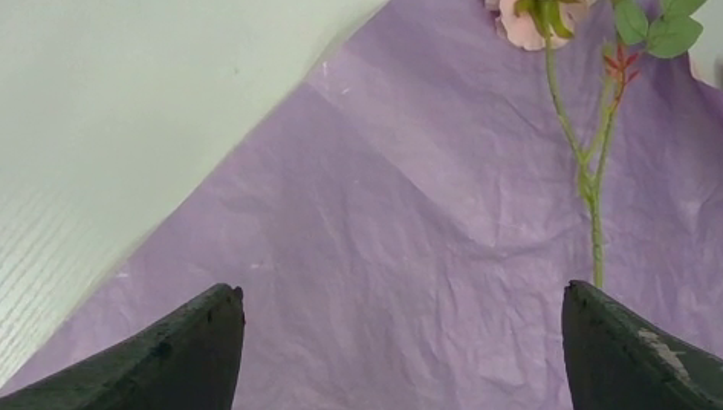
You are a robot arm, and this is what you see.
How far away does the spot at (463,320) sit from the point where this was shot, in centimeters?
Somewhere near 39.4 centimeters.
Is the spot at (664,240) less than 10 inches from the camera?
No.
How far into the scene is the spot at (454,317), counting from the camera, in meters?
I'd say 0.392 meters.
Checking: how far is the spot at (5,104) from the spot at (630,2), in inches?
They're about 14.5 inches apart.
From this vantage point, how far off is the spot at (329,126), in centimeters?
It's roughly 38.6 centimeters from the lens.
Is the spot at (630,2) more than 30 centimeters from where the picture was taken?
Yes.
